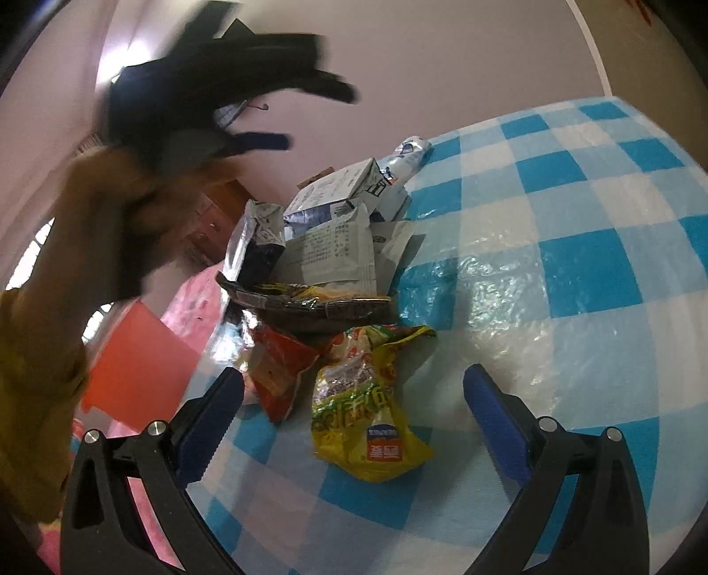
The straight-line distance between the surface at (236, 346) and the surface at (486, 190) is 31.7 centimeters.
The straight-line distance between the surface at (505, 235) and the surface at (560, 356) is 9.7 centimeters.
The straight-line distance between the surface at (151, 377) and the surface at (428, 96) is 142.3 centimeters.
